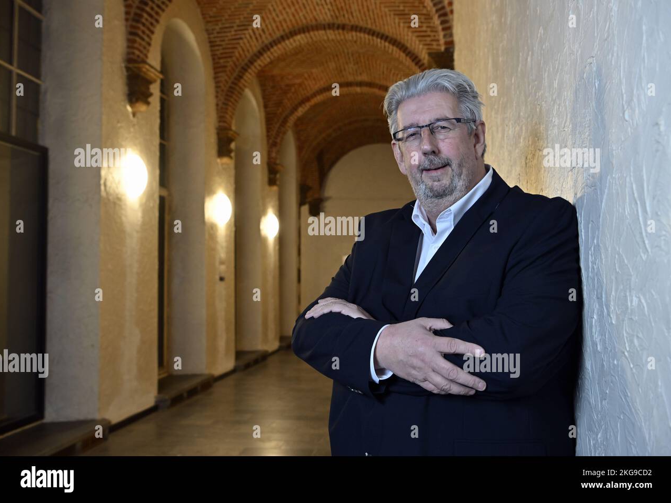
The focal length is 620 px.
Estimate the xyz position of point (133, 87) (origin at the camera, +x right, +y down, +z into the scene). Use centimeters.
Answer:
(-214, -173, 652)

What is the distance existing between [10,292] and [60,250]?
0.66 meters

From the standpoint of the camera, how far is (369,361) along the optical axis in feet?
5.13

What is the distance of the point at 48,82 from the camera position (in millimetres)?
5851

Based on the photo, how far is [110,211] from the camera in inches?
239

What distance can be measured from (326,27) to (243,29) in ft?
5.29

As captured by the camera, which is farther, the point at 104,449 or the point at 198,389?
the point at 198,389

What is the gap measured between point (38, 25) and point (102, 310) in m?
2.75

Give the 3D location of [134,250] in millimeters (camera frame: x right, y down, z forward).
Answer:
(-2181, -14, 6706)

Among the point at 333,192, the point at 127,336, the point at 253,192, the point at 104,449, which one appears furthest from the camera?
the point at 333,192

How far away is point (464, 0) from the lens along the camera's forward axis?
5315mm

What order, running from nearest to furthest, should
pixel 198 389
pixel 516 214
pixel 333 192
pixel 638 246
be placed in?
pixel 638 246
pixel 516 214
pixel 198 389
pixel 333 192

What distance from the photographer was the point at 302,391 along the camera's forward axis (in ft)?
28.0

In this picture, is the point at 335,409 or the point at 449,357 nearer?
the point at 449,357

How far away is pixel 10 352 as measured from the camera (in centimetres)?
532

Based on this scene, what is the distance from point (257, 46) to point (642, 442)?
9.90 metres

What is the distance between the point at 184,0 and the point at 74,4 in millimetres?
2728

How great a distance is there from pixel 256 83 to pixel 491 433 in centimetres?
1182

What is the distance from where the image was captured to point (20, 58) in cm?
549

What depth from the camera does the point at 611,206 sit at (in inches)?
47.7

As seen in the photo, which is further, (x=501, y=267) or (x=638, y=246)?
(x=501, y=267)

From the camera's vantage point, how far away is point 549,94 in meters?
1.80

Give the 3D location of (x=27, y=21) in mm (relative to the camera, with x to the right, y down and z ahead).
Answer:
(-2809, -2092, 5617)
